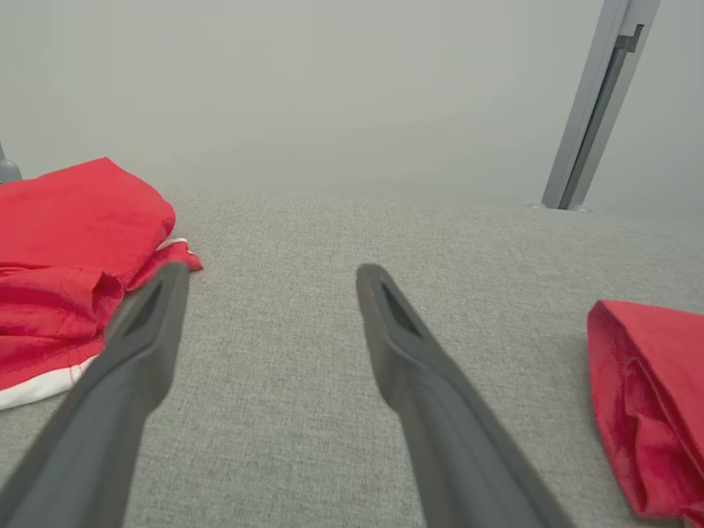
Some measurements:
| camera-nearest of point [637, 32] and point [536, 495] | Point [536, 495]. |
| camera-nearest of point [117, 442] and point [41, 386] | Point [117, 442]. |
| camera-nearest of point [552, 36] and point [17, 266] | Point [17, 266]. |
